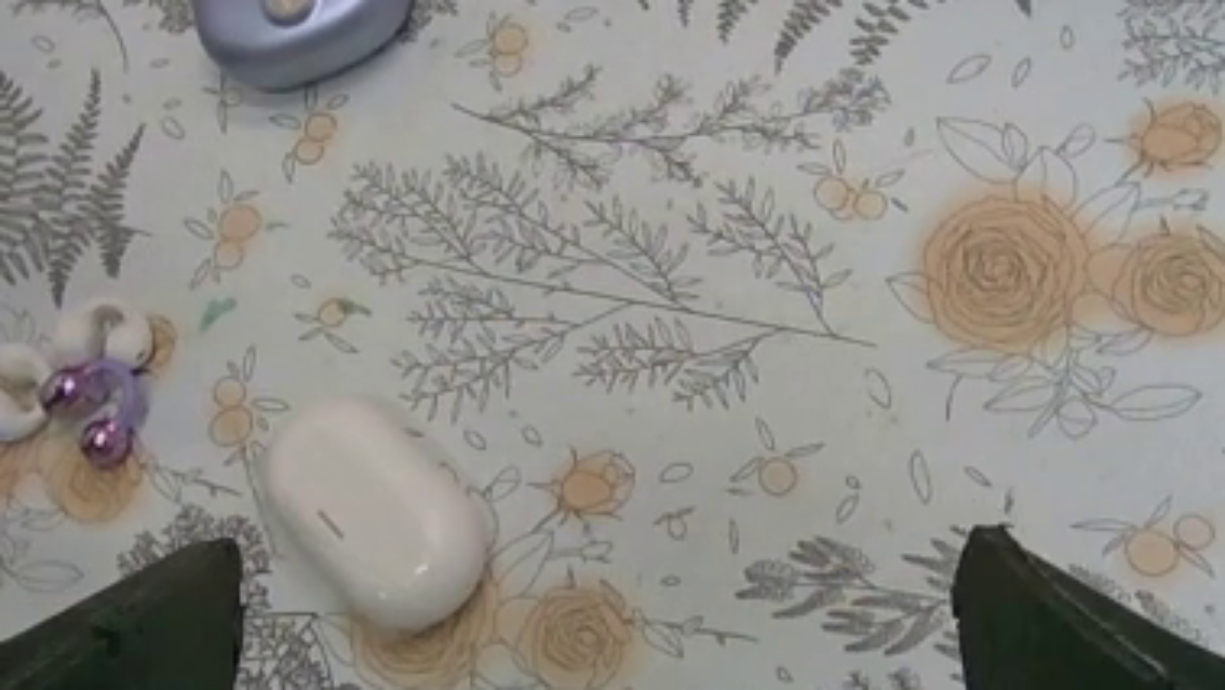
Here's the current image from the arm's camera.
[INFO] the white charging case distance from viewpoint: 12 in
